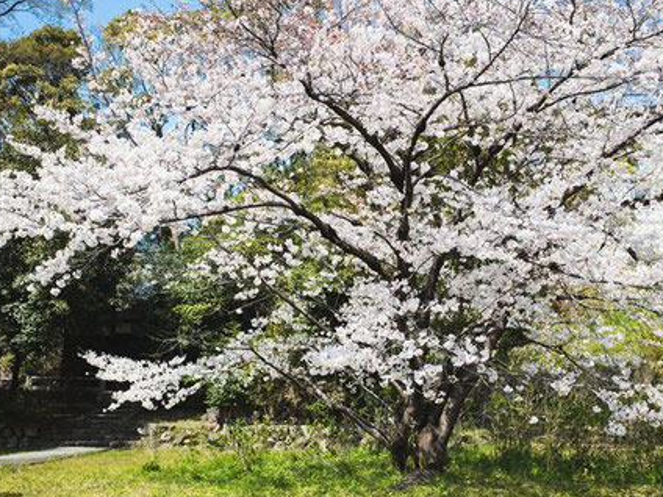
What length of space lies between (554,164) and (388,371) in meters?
3.31

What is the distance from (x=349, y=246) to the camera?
7509 millimetres

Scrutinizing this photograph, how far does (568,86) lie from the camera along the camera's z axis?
25.0 ft

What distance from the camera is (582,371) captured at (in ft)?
22.2

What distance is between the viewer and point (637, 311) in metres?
6.97

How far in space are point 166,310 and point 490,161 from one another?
12442 mm

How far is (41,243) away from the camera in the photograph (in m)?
17.7

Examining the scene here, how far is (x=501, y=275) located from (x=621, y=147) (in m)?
2.19

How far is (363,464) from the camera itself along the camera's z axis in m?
8.99

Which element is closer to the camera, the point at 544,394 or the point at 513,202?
the point at 513,202

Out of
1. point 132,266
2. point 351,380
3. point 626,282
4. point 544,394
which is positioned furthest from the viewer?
point 132,266

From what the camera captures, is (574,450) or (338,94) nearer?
(338,94)

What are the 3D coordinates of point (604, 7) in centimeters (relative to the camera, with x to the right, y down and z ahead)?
(296, -262, 721)

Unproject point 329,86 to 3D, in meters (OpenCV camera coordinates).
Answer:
(-0.02, -1.64, 6.99)

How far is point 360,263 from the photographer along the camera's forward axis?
8.68m

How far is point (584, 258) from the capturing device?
610 cm

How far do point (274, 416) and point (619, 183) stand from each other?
32.7 ft

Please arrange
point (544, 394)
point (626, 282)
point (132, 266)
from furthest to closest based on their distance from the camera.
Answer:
point (132, 266) → point (544, 394) → point (626, 282)

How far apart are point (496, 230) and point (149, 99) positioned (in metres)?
3.82

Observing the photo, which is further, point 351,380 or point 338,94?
point 351,380

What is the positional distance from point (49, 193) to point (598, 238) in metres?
4.77

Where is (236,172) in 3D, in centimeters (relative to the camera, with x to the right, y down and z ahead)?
(-91, -73, 673)

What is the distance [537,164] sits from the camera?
8.44 meters
